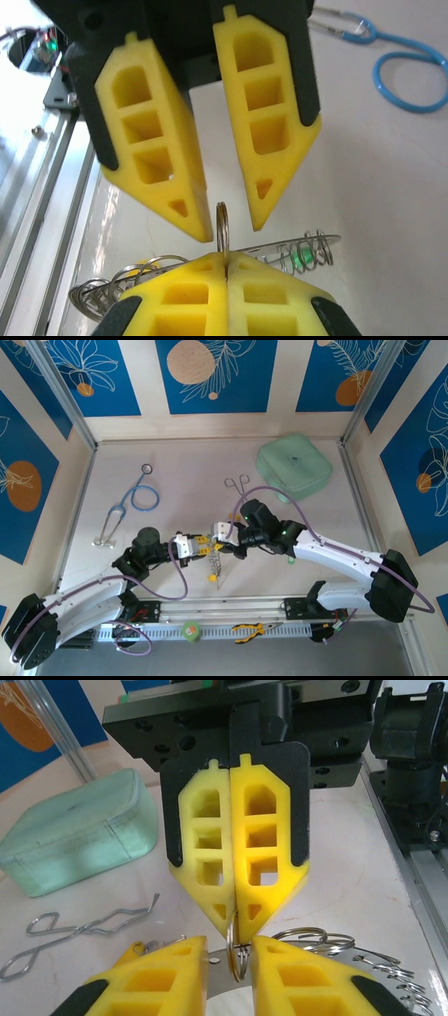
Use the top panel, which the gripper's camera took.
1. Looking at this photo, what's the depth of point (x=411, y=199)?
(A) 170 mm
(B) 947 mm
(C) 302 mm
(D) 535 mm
(C) 302 mm
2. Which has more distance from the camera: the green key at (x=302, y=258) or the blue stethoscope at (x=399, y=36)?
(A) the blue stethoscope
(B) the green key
(A) the blue stethoscope
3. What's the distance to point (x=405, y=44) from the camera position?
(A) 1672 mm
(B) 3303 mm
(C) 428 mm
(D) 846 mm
(C) 428 mm
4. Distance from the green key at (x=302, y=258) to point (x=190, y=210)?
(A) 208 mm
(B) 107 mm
(A) 208 mm
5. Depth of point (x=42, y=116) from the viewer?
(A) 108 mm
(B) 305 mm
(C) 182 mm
(B) 305 mm
